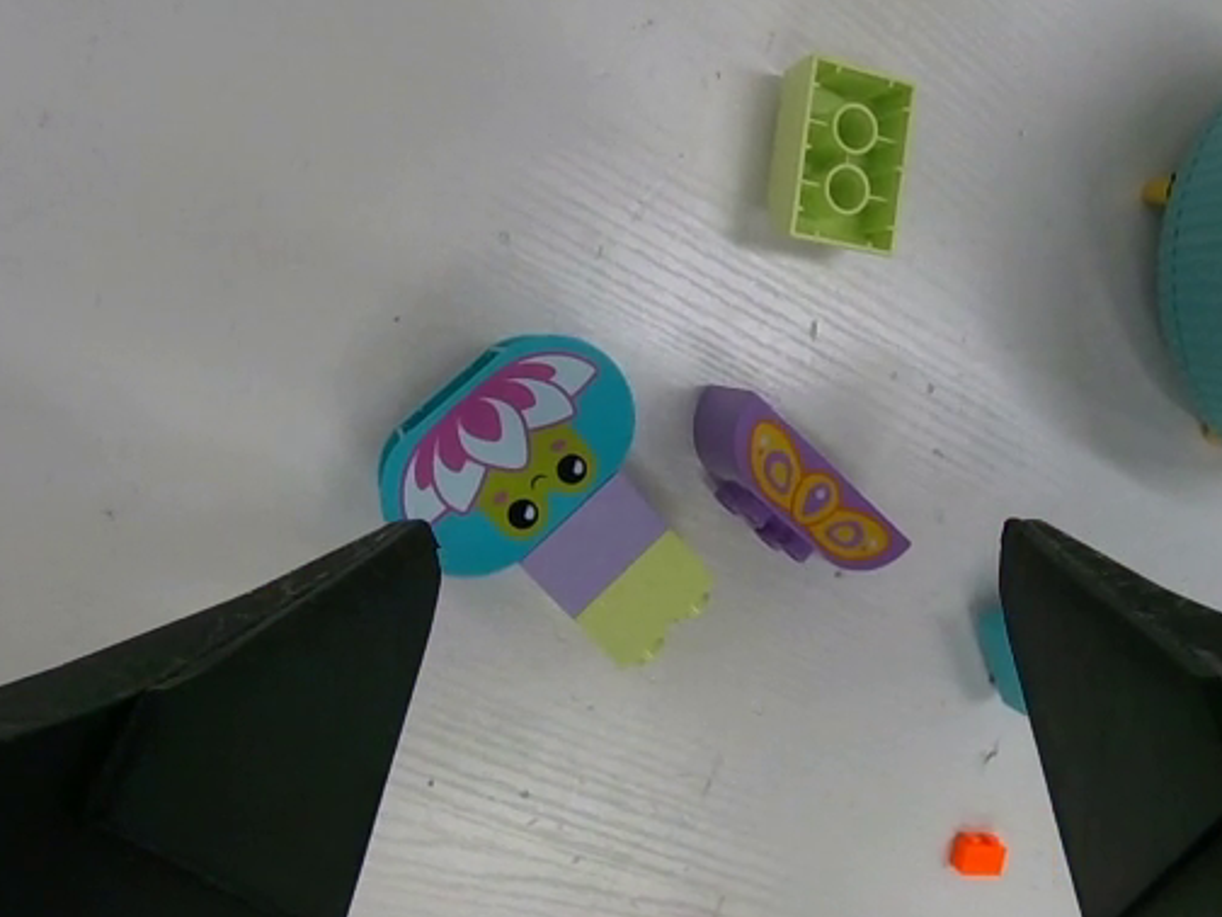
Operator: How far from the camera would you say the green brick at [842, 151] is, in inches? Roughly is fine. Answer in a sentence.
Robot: The depth of the green brick at [842, 151] is 10 in.
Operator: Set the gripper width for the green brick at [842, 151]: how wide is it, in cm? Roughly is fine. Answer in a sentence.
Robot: Edge to edge, the green brick at [842, 151] spans 4 cm.
